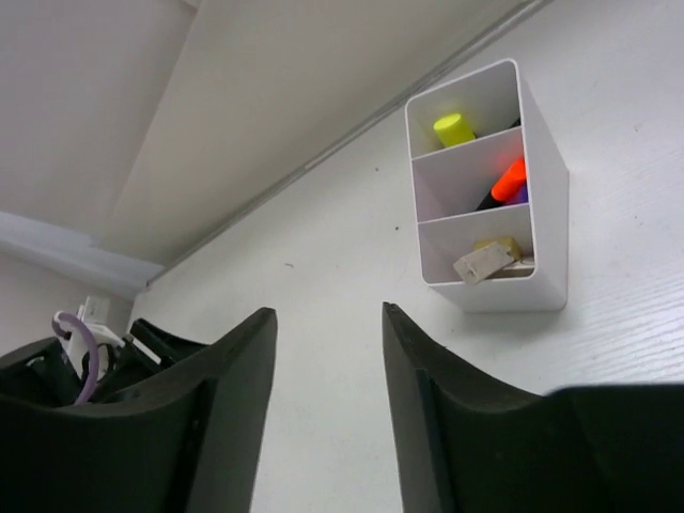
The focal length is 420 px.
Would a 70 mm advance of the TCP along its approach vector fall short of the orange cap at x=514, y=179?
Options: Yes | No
Yes

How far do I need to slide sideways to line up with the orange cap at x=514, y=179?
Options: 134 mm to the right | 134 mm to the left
134 mm to the right

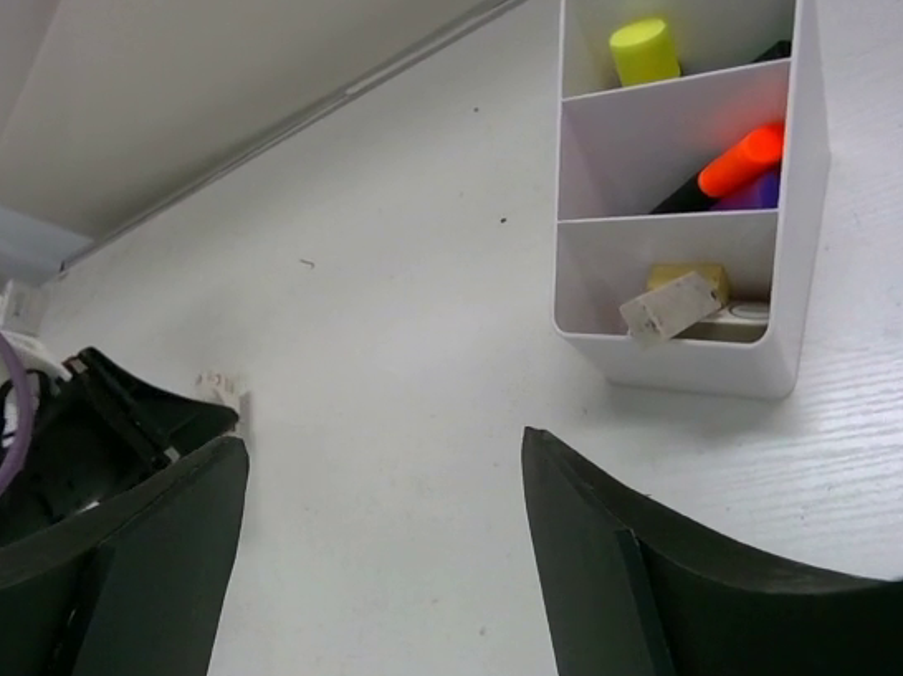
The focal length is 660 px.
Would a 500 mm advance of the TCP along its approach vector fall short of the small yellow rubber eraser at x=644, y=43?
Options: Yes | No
No

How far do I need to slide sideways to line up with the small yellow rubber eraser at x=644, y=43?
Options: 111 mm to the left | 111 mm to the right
111 mm to the right

